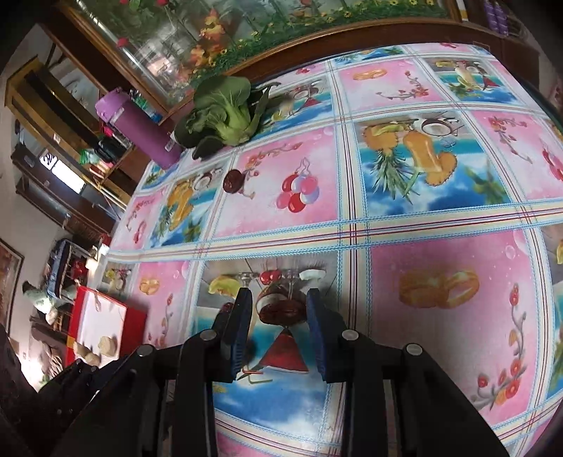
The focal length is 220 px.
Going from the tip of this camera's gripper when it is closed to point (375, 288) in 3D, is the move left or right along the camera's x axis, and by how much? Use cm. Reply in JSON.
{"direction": "right", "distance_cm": 5.6}

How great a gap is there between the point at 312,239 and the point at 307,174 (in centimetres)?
6.8

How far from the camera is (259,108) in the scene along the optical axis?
26.8 cm

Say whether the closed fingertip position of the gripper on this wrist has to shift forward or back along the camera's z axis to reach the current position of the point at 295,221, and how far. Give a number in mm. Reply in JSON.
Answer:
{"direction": "forward", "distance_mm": 41}

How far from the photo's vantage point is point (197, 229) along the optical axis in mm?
229

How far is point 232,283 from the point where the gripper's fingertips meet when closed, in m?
0.056

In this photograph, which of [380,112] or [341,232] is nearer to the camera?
[341,232]

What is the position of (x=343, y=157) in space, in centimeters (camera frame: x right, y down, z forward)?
(5.8, -7.2, 17.9)

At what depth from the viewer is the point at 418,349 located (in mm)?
63

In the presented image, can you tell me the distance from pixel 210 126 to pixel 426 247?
0.267m

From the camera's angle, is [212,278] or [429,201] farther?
[212,278]

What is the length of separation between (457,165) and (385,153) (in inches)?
2.60

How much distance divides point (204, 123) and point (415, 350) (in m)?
0.293

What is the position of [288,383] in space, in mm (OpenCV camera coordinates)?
(6, 91, 113)

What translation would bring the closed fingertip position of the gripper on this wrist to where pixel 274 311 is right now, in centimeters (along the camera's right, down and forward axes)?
(-0.4, 1.0, 0.0)

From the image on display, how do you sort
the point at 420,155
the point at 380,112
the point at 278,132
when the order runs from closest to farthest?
the point at 420,155 < the point at 380,112 < the point at 278,132

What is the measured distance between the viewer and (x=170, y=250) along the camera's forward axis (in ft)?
0.780

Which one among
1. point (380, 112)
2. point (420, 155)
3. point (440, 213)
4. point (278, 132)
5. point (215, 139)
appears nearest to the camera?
point (440, 213)

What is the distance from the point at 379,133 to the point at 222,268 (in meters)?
0.193

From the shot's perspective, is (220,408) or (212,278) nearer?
(220,408)

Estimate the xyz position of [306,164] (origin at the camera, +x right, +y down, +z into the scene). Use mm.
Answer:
(26, -69, 197)

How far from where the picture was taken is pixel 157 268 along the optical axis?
0.235 m

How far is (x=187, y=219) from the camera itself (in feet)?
0.822

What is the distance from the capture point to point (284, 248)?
16.3 centimetres

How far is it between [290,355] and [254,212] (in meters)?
0.127

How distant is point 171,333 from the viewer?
0.176 meters

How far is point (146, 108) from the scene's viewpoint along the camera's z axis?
39.12 inches
